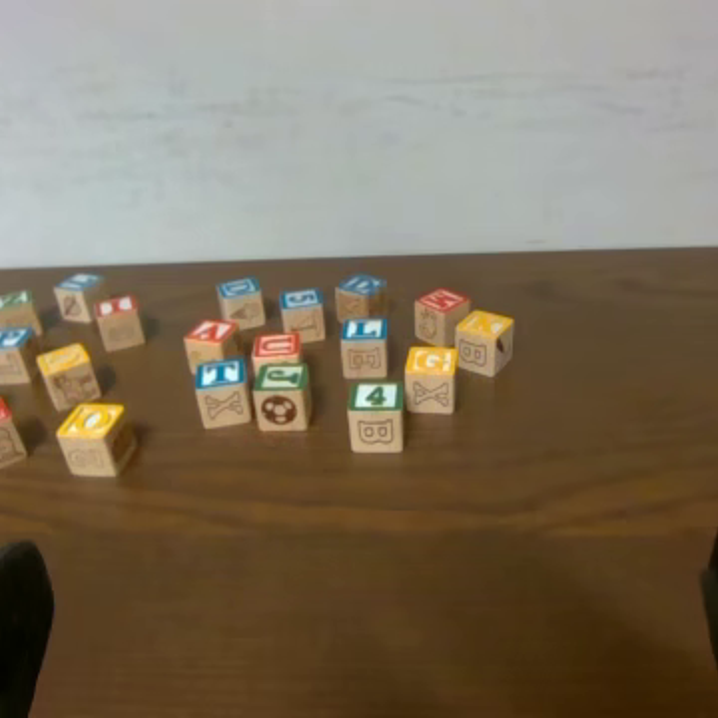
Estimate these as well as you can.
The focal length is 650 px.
What's the sideways direction that gets the gripper clear of the cube near <483, 332>?
A. left
B. right
A

For the gripper to line itself up with the block near <94, 435>, does it need to move left or right?
A. left
B. right
A

